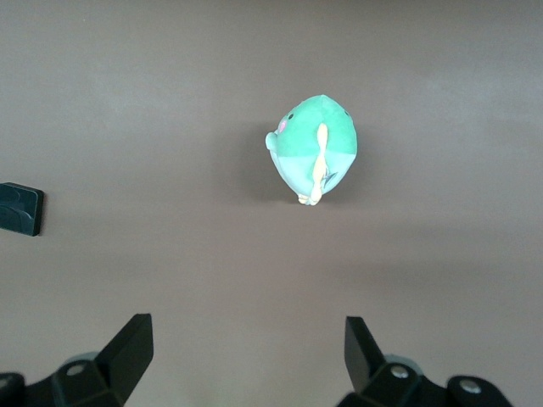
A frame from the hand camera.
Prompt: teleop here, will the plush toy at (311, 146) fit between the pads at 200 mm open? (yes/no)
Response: Yes.

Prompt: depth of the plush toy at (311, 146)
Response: 0.39 m.

